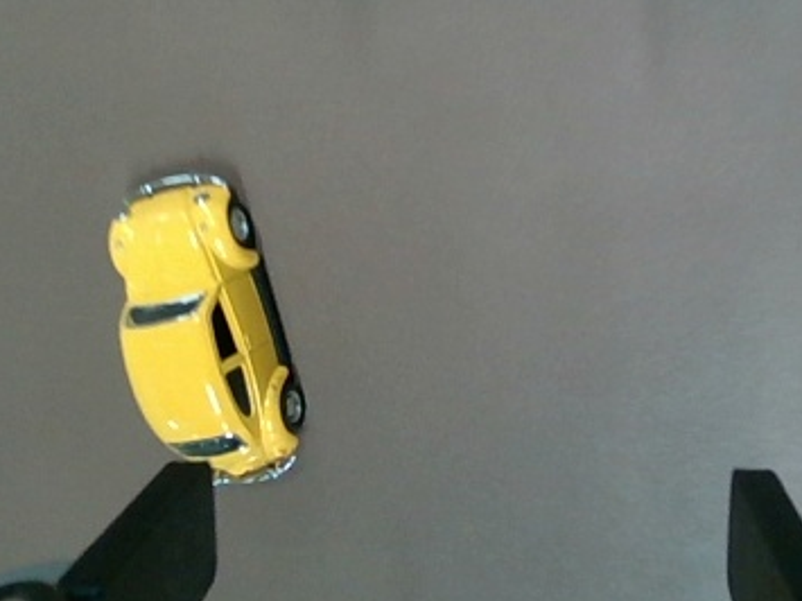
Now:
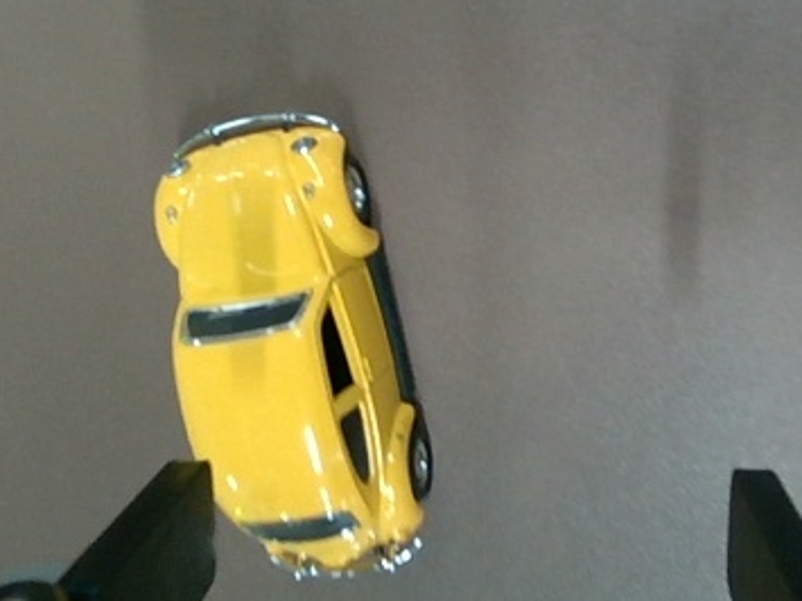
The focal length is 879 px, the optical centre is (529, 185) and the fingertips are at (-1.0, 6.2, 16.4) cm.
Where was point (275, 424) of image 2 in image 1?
[185, 378]
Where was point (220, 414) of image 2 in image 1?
[152, 373]
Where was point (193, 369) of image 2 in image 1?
[133, 344]
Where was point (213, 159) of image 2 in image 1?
[146, 208]
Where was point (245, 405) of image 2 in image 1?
[166, 367]
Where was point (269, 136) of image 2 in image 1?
[181, 192]
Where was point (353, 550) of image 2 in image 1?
[249, 463]
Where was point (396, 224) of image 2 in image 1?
[273, 246]
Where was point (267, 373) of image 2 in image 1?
[179, 346]
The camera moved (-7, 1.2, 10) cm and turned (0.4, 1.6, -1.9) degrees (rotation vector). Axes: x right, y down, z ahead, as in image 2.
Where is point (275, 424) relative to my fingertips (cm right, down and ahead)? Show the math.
Same point in image 1: (185, 378)
Lens distortion: small
With the camera's turn undone = (185, 378) rotated by (-0.4, -1.6, 1.9) degrees = (149, 375)
Parallax in x = 149 - 275 = -126 px
Pixels from centre = 149 - 529 = -380 px
Depth = (focal length × move right - pixels from centre × move ahead) / parallax = (879 × (-7) - (-380) × 10) / (-126) = (-6153 - (-3800)) / (-126) = -2353 / (-126) = 18.7 cm
Right of the camera = (x - centre x) × depth / focal length = (275 - 529) × 18.7 / 879 = -5.4 cm
Down from the camera = (y - centre y) × depth / focal length = (424 - 185) × 18.7 / 879 = 5.1 cm
Offset = (right, down, depth) - fingertips = (-5.4, 5.1, 18.7) - (-1.0, 6.2, 16.4) = (-4.4, -1.1, 2.3) cm
Is that point where the fingertips would close? no
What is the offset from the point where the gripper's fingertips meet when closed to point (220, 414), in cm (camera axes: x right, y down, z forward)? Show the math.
Same point in image 1: (152, 373)
Lens distortion: small
With the camera's turn undone = (152, 373) rotated by (-0.4, -1.6, 1.9) degrees = (116, 369)
Parallax in x = 116 - 220 = -104 px
Pixels from centre = 116 - 529 = -413 px
Depth = (focal length × move right - pixels from centre × move ahead) / parallax = (879 × (-7) - (-413) × 10) / (-104) = (-6153 - (-4130)) / (-104) = -2023 / (-104) = 19.5 cm
Right of the camera = (x - centre x) × depth / focal length = (220 - 529) × 19.5 / 879 = -6.9 cm
Down from the camera = (y - centre y) × depth / focal length = (414 - 185) × 19.5 / 879 = 5.1 cm
Offset = (right, down, depth) - fingertips = (-6.9, 5.1, 19.5) - (-1.0, 6.2, 16.4) = (-5.9, -1.1, 3.1) cm
Is that point where the fingertips would close? no
